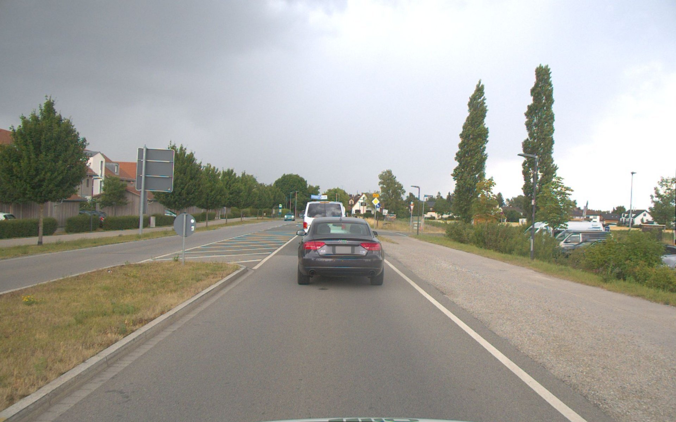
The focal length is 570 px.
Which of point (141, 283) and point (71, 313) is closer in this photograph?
point (71, 313)

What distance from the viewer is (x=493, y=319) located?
8.71 meters

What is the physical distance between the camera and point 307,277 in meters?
11.6

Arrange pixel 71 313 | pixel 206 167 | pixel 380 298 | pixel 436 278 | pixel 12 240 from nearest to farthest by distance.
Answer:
pixel 71 313 < pixel 380 298 < pixel 436 278 < pixel 12 240 < pixel 206 167

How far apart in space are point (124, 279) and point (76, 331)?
5.44m

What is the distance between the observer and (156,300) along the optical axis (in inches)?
357

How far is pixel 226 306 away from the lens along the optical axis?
9.20 meters

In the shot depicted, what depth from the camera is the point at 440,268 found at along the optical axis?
16.5 metres

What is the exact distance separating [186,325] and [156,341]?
0.88m

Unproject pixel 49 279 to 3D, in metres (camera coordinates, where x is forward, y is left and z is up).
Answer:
(12.61, 6.52, -1.53)

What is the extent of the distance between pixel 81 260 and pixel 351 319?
12.0 m

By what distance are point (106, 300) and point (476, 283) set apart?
8.10 metres

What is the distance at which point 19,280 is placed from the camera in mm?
12322

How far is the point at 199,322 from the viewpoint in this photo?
778 centimetres

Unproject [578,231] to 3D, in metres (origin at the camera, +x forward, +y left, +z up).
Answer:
(38.72, -15.98, -1.53)

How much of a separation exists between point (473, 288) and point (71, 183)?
76.1 feet

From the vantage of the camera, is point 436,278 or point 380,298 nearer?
point 380,298

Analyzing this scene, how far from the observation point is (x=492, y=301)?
1054 centimetres

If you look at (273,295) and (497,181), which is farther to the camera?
(497,181)

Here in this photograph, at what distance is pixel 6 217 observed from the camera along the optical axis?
129ft

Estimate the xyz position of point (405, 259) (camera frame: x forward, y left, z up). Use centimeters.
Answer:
(2017, -220, -175)

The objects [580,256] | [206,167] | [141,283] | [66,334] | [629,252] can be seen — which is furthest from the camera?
[206,167]

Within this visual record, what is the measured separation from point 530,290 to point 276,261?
308 inches
